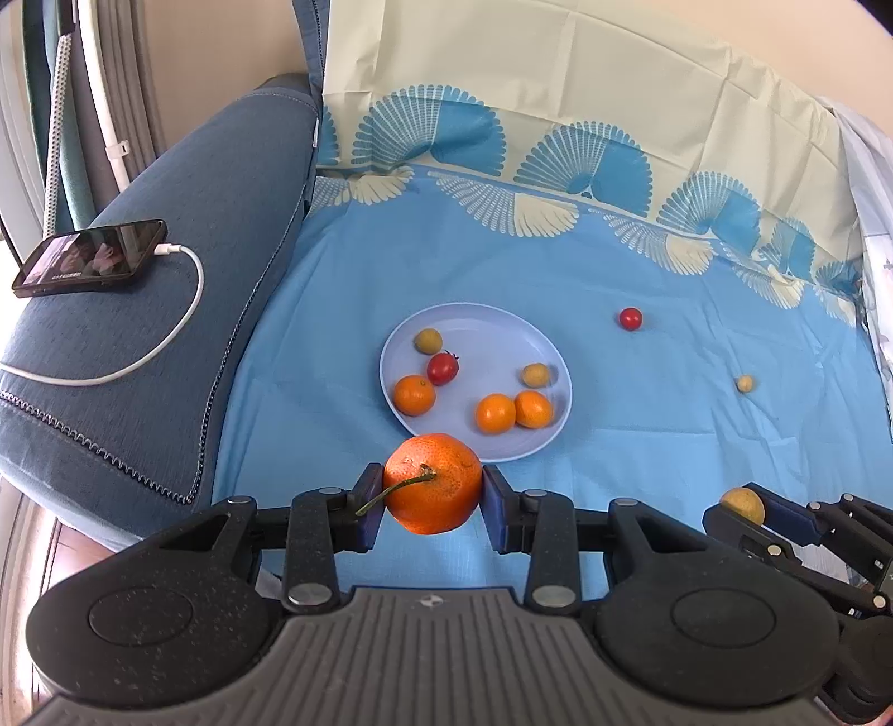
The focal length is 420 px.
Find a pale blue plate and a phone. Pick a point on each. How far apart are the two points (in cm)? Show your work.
Pale blue plate: pixel (536, 335), depth ≈ 45.5 cm
Phone: pixel (89, 257), depth ≈ 24.2 cm
Gap across the image ≈ 40.0 cm
Depth gap = 45.5 - 24.2 = 21.3 cm
Straight-line distance = √(gap across the image² + depth gap²) = √(40.0² + 21.3²) = 45.3 cm
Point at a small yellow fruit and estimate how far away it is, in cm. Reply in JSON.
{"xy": [744, 383], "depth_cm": 46.4}
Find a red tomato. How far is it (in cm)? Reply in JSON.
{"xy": [630, 318], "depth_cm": 50.2}
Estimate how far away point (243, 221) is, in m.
0.389
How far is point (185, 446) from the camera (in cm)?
28.0
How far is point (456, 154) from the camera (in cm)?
63.0
